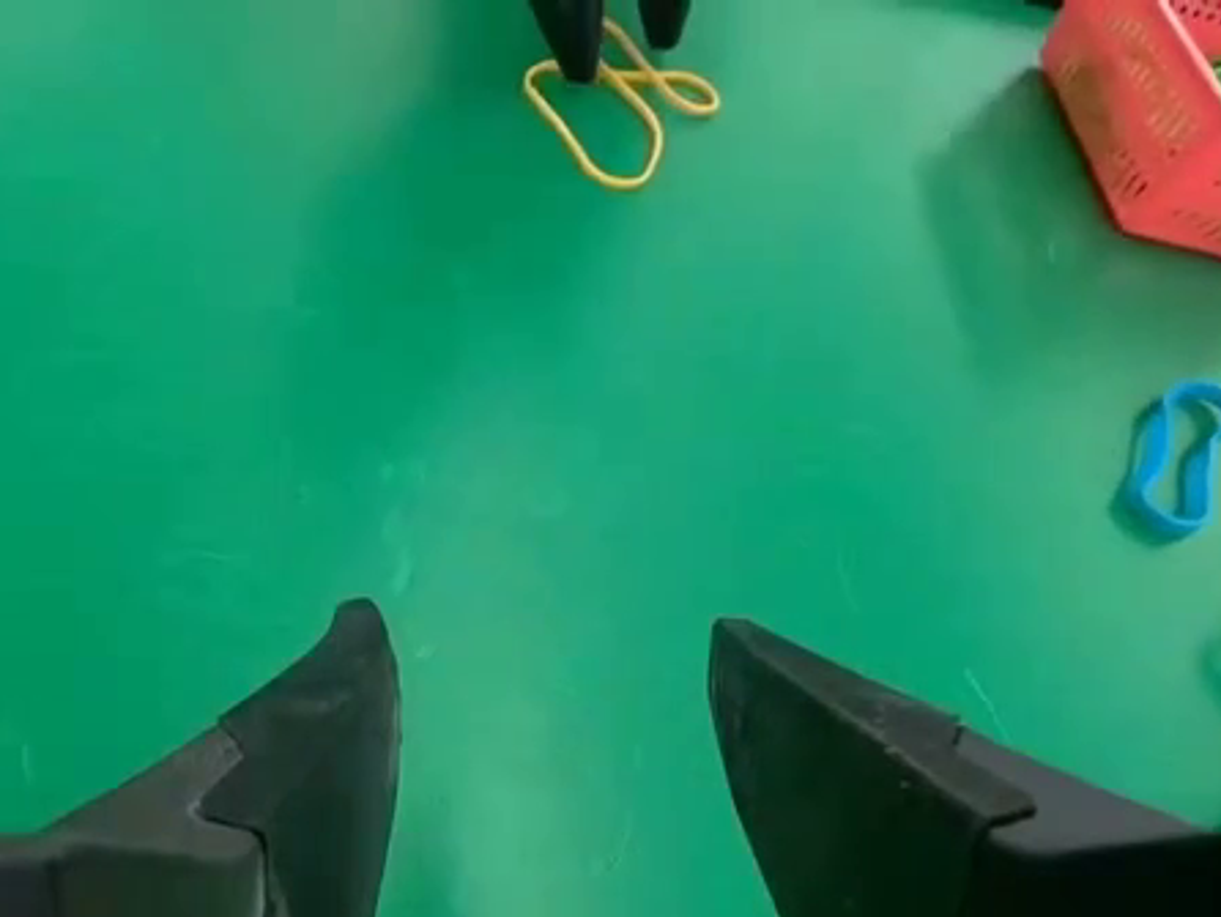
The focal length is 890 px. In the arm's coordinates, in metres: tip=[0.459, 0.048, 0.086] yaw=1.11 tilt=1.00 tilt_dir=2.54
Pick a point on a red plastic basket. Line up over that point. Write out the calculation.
Red plastic basket: at (1219, 182)
Spot straight below the gripper: (444, 831)
Gap right in the picture ≈ 0.271 m
Gap up in the picture ≈ 0.233 m
Picture right, in the arm's axes = (cos(yaw), sin(yaw)) = (cos(1.11), sin(1.11)) = (0.445, 0.896)
Picture up, in the arm's axes = (-sin(yaw), cos(yaw)) = (-0.896, 0.445)
Move = gap right * picture right + gap up * picture up = 0.271 * (0.445, 0.896) + 0.233 * (-0.896, 0.445) = (-0.088, 0.347) m
New position = tip + move = (0.459, 0.048) + (-0.088, 0.347) = (0.371, 0.395) m
Length of the move = sqrt((-0.088)^2 + 0.347^2) = 0.358 m
Lined up already (within 0.02 m)? 0.358 >= 0.02, so no
